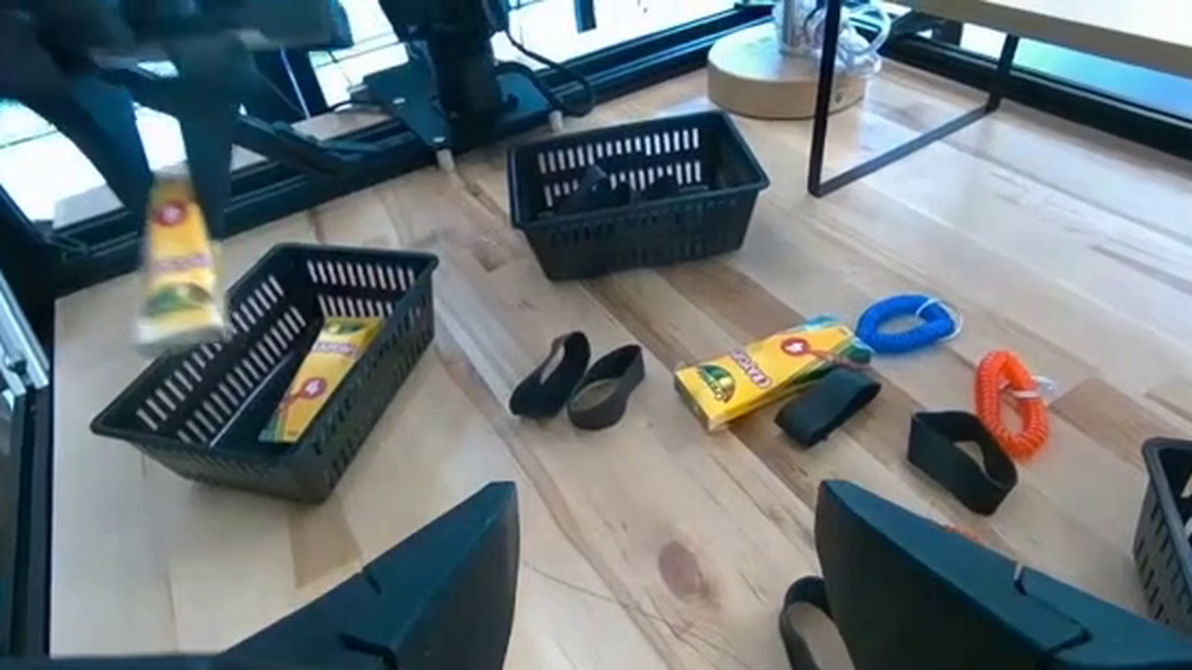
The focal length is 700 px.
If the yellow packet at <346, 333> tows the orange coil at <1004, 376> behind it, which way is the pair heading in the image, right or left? Left
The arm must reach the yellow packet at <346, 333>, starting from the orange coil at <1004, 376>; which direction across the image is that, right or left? Left
